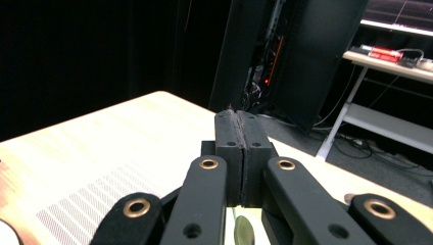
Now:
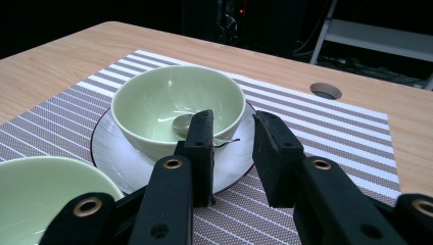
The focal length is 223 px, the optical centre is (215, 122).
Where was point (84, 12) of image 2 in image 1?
[131, 66]
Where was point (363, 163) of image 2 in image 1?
out of view
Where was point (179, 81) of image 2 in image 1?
hidden
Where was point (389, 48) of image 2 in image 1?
[407, 140]
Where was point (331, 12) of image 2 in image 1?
[351, 98]
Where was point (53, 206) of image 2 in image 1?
out of view
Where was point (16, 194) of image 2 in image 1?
out of view
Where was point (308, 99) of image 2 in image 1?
hidden
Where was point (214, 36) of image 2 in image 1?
[240, 100]
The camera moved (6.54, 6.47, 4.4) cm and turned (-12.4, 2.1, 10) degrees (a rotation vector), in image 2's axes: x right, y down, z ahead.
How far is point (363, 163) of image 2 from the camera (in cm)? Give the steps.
Same point in image 1: out of view, so can't triangulate
Depth: about 24.7 cm
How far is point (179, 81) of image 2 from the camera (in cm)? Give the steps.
Same point in image 1: hidden, so can't triangulate
Depth: about 25.6 cm
